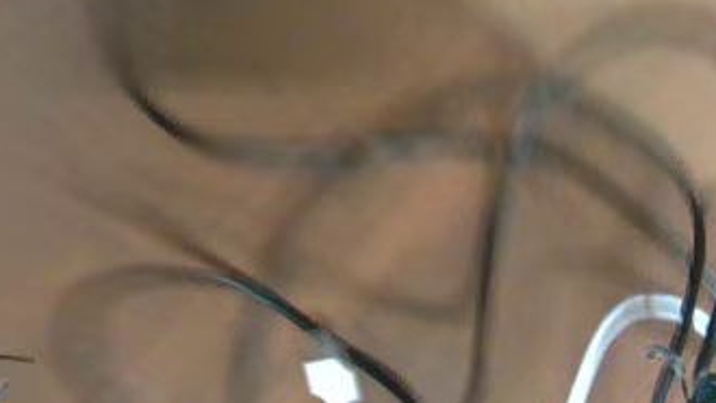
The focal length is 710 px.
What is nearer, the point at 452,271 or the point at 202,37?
the point at 452,271

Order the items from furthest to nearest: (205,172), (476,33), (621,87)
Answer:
(476,33) → (205,172) → (621,87)

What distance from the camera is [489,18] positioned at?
14.40 inches

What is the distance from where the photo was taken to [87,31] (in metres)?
0.369

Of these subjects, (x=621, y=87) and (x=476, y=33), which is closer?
(x=621, y=87)

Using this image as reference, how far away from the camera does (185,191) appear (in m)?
0.347

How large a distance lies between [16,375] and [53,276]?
49mm

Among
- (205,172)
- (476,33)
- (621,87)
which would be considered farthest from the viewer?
(476,33)

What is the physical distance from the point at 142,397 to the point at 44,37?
0.648 ft

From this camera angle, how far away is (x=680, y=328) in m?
0.341

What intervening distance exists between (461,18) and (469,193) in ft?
0.318

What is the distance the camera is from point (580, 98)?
36.1 cm

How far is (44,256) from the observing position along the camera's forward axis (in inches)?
13.15

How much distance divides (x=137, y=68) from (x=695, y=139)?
0.272 meters

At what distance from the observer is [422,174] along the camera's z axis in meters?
0.356

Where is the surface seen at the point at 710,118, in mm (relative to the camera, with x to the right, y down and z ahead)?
(145, -35, 299)

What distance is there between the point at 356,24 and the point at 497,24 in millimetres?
74

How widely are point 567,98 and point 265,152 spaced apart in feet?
0.515

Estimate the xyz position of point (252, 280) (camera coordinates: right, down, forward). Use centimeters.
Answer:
(-5.1, 3.8, 33.7)

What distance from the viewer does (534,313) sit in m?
0.339

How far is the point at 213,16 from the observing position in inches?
14.79

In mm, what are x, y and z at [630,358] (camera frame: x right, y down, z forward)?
(126, 73, 335)

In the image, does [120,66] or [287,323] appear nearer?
[287,323]
